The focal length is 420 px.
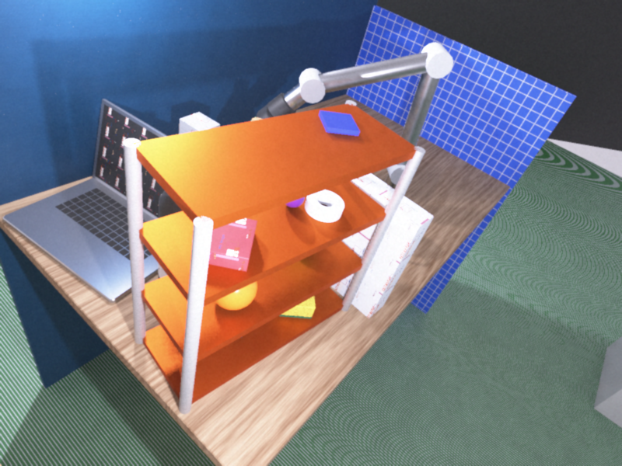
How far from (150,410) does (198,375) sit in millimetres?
910

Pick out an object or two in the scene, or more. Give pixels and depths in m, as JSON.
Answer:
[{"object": "tile", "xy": [339, 123], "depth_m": 0.689}, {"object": "box", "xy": [232, 245], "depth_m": 0.598}]

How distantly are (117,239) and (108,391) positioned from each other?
0.84 m

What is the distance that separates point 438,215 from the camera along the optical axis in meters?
1.38

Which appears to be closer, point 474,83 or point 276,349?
point 276,349

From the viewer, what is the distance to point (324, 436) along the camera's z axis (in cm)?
159.1

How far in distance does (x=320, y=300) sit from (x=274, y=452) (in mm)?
345

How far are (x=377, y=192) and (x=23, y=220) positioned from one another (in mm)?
781

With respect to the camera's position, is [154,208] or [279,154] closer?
[279,154]

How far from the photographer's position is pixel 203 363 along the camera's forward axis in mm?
785

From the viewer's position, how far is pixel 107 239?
953 millimetres

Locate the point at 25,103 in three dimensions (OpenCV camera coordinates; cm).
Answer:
(-60.0, -27.2, 88.3)

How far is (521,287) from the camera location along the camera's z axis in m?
2.54

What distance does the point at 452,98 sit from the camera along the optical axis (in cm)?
165.8

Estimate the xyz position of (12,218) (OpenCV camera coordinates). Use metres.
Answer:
(-0.662, -0.032, 0.933)

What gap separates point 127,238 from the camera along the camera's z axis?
969mm

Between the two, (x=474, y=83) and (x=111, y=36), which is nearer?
(x=111, y=36)

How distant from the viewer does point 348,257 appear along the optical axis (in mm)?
889
